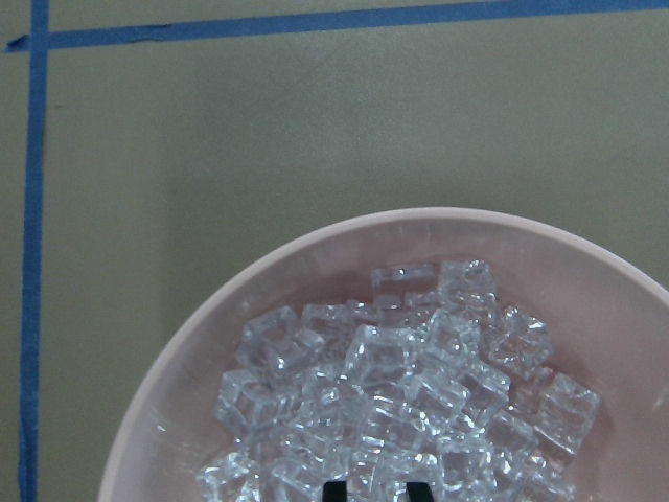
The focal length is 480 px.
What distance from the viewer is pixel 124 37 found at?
0.263m

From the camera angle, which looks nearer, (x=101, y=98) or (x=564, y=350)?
(x=564, y=350)

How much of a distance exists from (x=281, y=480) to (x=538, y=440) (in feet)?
0.340

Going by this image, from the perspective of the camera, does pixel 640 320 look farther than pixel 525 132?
No

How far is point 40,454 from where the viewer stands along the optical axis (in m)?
0.238

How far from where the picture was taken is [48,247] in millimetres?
250

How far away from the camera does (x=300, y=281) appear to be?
0.168 metres

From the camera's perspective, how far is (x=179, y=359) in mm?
149

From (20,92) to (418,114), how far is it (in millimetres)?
215

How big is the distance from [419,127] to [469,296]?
108 millimetres

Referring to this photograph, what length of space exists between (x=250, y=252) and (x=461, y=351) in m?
0.118

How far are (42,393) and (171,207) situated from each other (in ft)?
0.371

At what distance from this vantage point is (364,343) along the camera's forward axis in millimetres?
189

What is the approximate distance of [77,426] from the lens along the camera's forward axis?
0.240 m

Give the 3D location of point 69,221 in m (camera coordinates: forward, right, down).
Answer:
(0.252, -0.139, -0.015)

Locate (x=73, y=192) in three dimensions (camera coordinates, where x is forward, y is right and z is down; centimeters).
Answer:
(25.4, -13.8, -3.0)

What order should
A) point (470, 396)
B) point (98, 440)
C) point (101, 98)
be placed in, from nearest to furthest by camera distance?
point (470, 396) → point (98, 440) → point (101, 98)

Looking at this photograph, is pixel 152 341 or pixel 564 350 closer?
pixel 564 350

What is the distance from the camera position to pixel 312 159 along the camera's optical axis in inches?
9.96

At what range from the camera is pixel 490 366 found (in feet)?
0.629

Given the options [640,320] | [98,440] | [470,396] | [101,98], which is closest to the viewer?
[640,320]

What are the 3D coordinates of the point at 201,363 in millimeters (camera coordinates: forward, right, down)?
(164, -46, 39)

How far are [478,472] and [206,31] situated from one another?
0.252 metres
